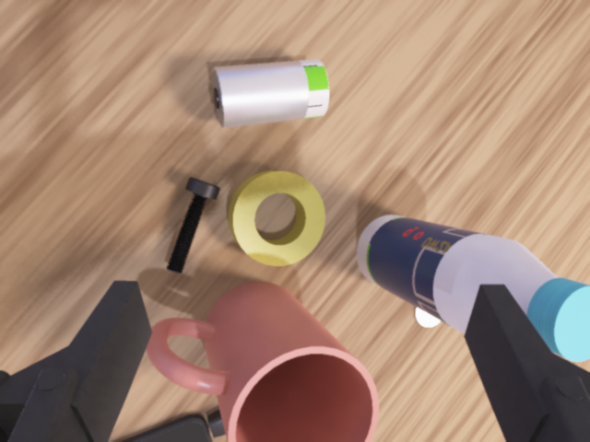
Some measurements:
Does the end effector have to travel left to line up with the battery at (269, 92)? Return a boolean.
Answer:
True
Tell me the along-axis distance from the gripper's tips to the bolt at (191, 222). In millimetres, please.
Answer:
About 120 mm.
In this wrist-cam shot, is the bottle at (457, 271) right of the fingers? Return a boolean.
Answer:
True
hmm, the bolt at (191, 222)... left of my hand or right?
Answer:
Left.
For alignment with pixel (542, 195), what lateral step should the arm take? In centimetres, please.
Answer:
18.8 cm to the right.
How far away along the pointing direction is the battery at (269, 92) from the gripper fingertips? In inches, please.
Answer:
About 5.8 in.
